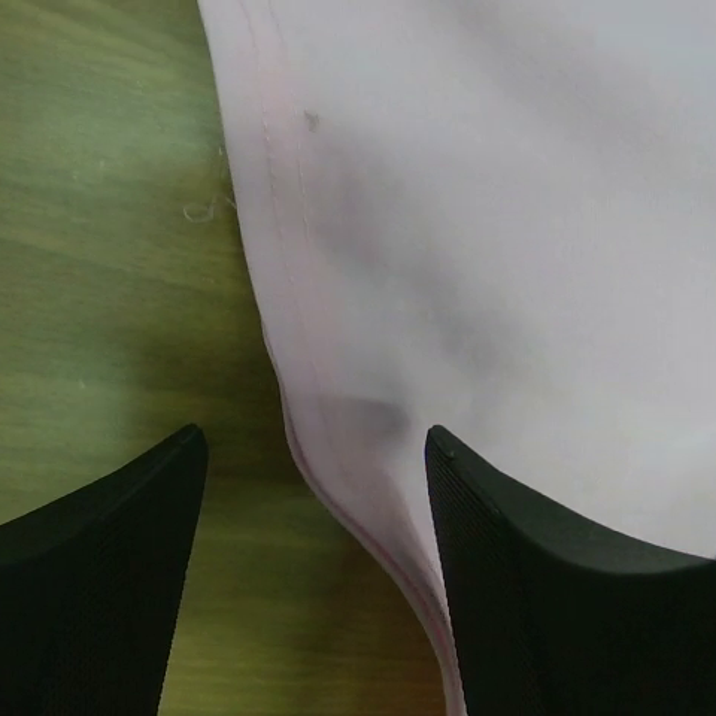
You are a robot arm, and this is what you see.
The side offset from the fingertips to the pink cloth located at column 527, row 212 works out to 0.056 m to the right.
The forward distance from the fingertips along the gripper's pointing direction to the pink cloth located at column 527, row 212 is 0.045 m.
